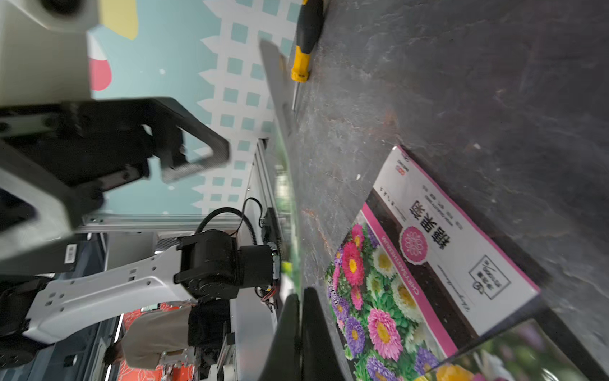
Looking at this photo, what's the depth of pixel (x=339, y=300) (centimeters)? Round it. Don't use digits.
Twenty-five centimetres.
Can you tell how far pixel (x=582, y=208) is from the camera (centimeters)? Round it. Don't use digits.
Ten centimetres.
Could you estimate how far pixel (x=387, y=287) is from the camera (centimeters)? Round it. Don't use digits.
Nineteen centimetres.
